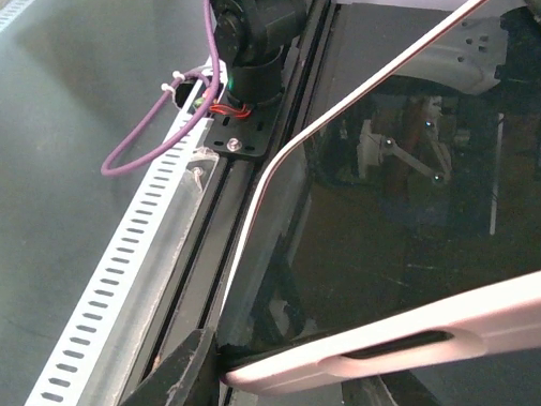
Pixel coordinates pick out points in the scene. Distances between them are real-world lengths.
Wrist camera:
The straight-line distance between point 178,165 and point 214,256 is 12.3 centimeters.
From the viewpoint of this photo, point 178,165 is 45.6 centimeters away.
Point 388,326 and point 214,256 differ in depth, and the closer of them is point 388,326.
